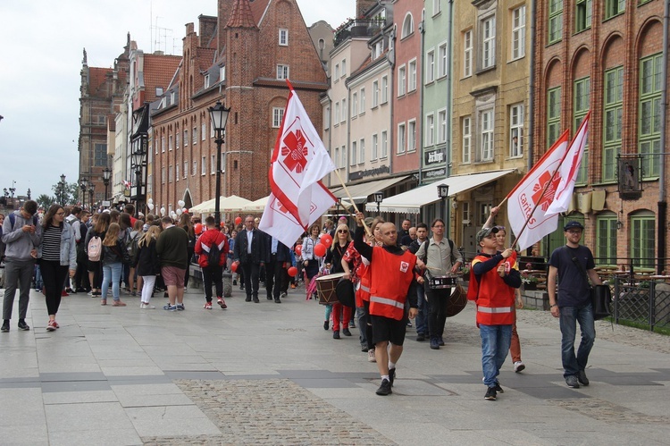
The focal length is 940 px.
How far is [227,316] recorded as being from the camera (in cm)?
1759

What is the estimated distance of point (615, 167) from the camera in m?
26.0

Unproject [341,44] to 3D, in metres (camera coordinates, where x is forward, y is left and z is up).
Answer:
(55.25, -0.39, 10.50)

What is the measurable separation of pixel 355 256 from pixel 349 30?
4582 cm

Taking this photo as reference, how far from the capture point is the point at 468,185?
3234 cm

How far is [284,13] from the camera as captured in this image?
221 ft

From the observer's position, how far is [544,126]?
30.4 meters

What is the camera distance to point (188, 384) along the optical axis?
945 cm

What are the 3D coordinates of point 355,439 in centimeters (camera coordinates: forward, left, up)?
(720, -15, -166)

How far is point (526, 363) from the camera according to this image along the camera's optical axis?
12.1 meters

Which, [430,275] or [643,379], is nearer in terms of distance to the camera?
[643,379]

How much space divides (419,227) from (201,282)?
11.1m

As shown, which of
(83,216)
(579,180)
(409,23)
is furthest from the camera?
(409,23)

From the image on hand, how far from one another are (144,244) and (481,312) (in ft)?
34.3

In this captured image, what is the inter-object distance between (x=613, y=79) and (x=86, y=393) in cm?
2075

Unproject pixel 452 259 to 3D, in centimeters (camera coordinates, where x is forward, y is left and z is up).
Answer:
(1407, -176, -55)

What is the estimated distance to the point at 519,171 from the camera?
105 feet

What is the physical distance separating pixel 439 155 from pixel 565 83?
35.4 ft

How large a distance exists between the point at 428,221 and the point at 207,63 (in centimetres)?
4182

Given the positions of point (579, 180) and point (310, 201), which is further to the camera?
point (579, 180)

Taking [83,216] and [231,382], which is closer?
[231,382]

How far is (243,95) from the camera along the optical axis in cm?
6525

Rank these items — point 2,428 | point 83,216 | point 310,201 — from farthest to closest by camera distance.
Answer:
point 83,216 → point 310,201 → point 2,428
